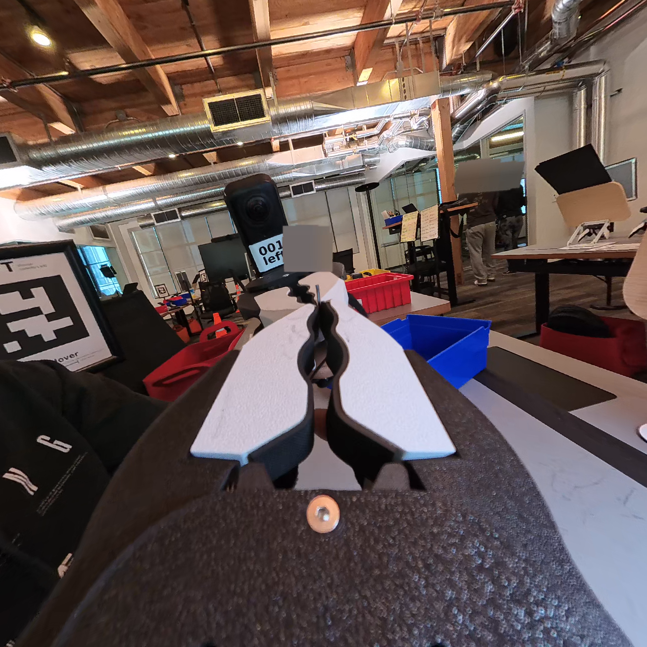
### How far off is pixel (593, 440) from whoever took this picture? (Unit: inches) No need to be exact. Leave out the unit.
14

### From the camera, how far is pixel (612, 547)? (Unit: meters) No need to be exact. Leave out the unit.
0.24

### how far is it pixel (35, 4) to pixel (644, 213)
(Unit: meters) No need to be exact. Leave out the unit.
6.67

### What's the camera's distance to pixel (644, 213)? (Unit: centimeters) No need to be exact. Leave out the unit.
346

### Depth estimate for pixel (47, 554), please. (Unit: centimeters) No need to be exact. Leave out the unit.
26

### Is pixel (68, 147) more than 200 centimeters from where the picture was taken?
Yep.

